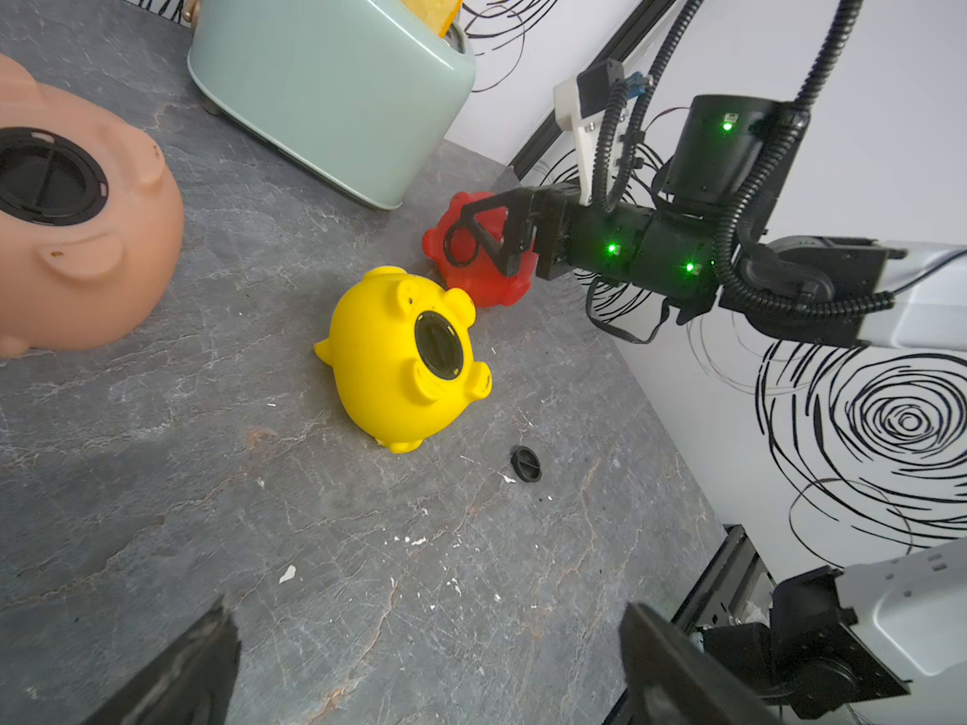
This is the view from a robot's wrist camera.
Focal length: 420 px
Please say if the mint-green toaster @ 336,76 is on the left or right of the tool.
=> left
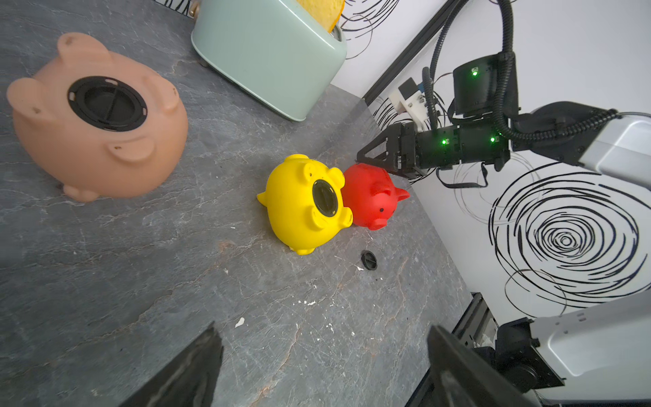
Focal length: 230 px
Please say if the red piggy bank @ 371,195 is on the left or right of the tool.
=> right
